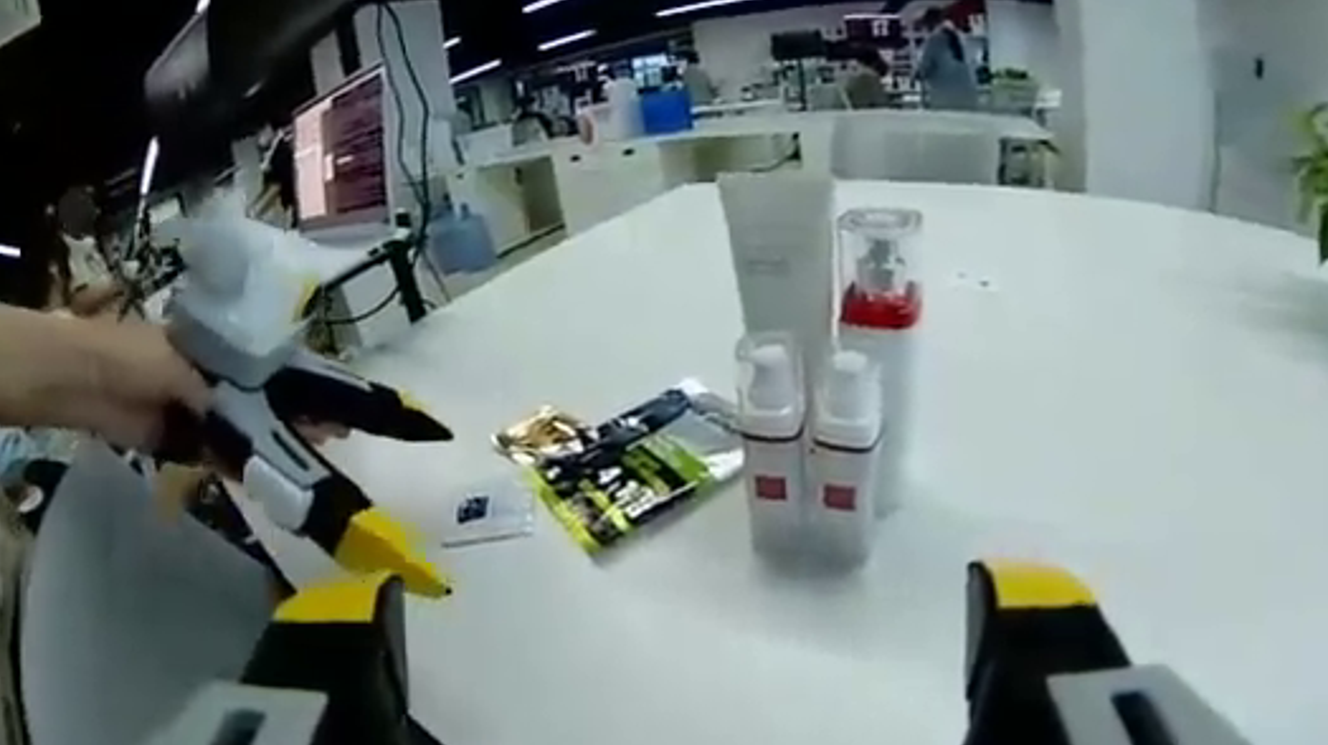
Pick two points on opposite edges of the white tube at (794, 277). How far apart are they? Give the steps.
True size ~ 4.8 cm
Opposite edges: (738, 277), (832, 277)
Size in the image = 832 - 738 = 94 px
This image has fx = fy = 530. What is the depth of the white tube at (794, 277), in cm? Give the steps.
Distance = focal length * true size / size in the image = 530 * 4.8 / 94 = 27.1 cm
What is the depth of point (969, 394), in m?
0.367
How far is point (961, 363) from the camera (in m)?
0.405
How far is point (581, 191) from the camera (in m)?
3.118
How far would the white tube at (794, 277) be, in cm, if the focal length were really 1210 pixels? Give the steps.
Distance = focal length * true size / size in the image = 1210 * 4.8 / 94 = 61.8 cm
